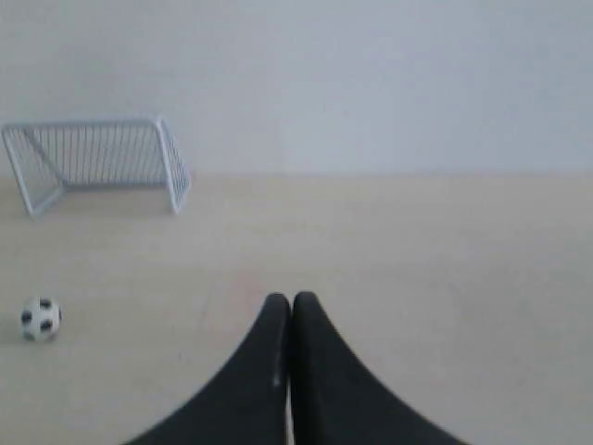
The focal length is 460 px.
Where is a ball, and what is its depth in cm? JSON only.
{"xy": [42, 319], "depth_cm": 40.8}
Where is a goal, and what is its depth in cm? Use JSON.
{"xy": [94, 157], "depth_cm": 67.2}
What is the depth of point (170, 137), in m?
0.59
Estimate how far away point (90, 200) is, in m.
0.66
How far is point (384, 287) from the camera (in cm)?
45.6
